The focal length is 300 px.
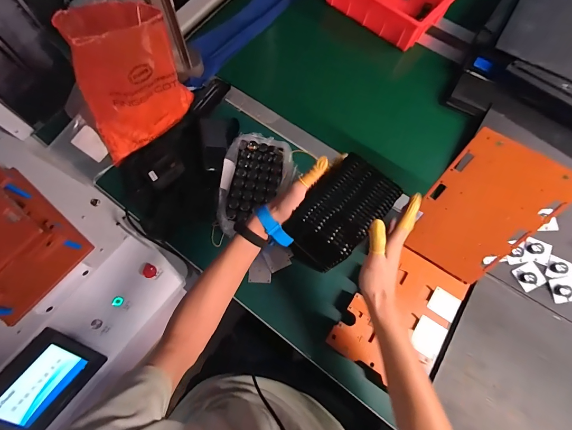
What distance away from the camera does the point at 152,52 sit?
50.7cm

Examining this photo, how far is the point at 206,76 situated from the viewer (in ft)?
2.411

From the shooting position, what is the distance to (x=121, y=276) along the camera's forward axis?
62.3 centimetres

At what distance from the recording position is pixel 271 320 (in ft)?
2.184

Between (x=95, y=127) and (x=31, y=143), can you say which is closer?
(x=95, y=127)

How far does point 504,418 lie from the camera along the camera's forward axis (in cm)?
53.4

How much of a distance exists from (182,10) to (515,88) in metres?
0.854

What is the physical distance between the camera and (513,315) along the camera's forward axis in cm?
57.6

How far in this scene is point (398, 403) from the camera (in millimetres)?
415

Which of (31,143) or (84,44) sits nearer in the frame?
(84,44)

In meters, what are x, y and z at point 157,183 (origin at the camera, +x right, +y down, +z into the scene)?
(-0.265, -0.064, 0.599)

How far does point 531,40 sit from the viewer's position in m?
0.681

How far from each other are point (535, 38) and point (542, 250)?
17.87 inches

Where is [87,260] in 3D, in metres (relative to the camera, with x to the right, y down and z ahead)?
(-0.406, 0.093, 0.592)

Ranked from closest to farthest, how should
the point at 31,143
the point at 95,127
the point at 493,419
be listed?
the point at 493,419 < the point at 95,127 < the point at 31,143

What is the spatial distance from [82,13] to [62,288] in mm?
506

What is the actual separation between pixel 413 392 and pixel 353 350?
142 millimetres

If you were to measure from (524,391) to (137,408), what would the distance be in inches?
23.86

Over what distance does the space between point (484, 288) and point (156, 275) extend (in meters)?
0.662

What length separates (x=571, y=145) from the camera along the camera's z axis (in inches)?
26.85

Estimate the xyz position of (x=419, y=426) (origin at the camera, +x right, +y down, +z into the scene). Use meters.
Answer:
(0.164, 0.262, 0.394)

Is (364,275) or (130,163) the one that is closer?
(364,275)

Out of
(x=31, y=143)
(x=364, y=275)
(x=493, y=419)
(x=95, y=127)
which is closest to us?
(x=364, y=275)
